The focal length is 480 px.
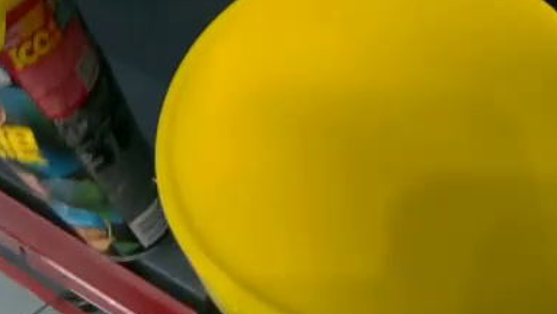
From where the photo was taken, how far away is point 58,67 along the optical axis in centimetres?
20.0

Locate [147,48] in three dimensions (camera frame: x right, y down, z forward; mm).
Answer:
(-117, -97, 457)

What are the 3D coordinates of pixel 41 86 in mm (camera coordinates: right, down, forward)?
(-91, -27, 199)

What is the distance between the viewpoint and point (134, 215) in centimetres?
28.9

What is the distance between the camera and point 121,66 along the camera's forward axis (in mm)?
446

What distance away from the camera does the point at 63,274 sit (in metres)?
0.332

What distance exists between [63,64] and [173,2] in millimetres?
312

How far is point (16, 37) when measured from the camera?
179 mm

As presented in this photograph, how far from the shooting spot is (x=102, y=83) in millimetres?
228

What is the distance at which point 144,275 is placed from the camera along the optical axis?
1.065ft

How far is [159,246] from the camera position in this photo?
328 millimetres

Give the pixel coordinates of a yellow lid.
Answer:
(405, 178)

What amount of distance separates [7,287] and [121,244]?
1.162m
